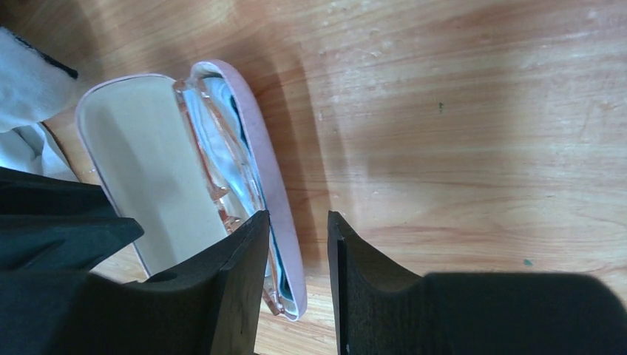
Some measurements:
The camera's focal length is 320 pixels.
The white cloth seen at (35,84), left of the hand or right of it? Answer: Left
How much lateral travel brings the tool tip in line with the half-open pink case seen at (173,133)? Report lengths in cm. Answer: Left: 7.6 cm
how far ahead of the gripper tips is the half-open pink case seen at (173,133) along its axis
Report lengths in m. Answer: 0.059 m
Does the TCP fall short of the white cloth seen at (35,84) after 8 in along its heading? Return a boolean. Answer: False
